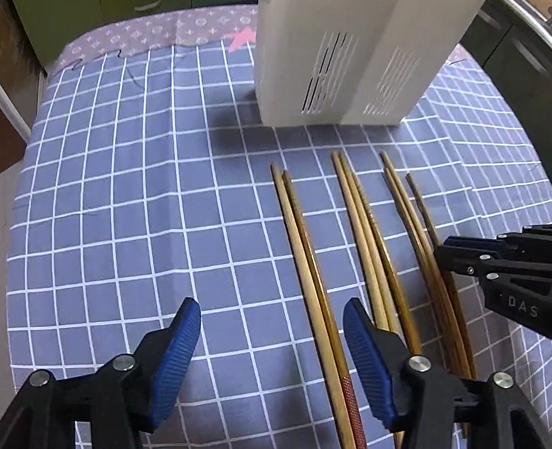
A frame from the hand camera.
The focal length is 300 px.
Tell me the distance from the camera to the white slotted utensil holder at 352,27. Measure in cm.
~14.8 cm.
Could you tell me how far apart the white slotted utensil holder at 352,27 and the spot at pixel 474,78 really are? Measure in cm.
~31.9 cm.
is the blue checked tablecloth at 117,204 further away than 30 cm from cam
Answer yes or no.
No.
Camera-to-spot at pixel 66,137 range? Measure in cm.
~21.3 cm.
In this image, which is closer: the spot at pixel 331,205 or the spot at pixel 309,331?
The spot at pixel 309,331.
Tell me: the spot at pixel 380,289 or the spot at pixel 399,117, which is nearer the camera?
The spot at pixel 380,289.
What is the depth value of the spot at pixel 236,363? Measure in cm.
~16.8 cm.
In this picture, how far from the camera is the spot at pixel 474,78? Measure in cm.
~33.1 cm.
